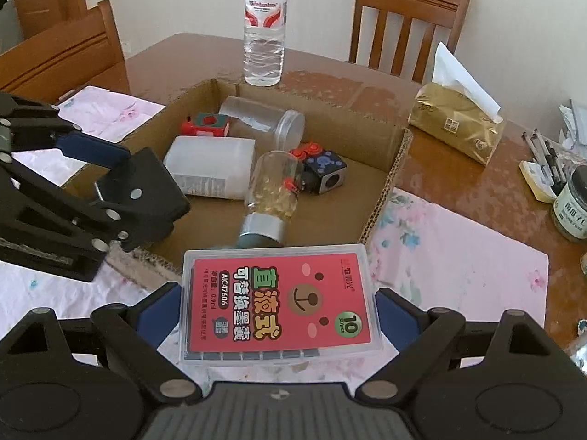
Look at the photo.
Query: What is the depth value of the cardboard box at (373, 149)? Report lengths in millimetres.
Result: The depth is 362 millimetres.
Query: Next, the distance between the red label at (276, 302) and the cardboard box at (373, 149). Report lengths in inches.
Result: It's about 10.7 inches.
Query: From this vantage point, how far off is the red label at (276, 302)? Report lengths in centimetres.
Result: Approximately 13.4 centimetres.
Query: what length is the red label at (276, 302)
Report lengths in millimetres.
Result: About 71 millimetres.
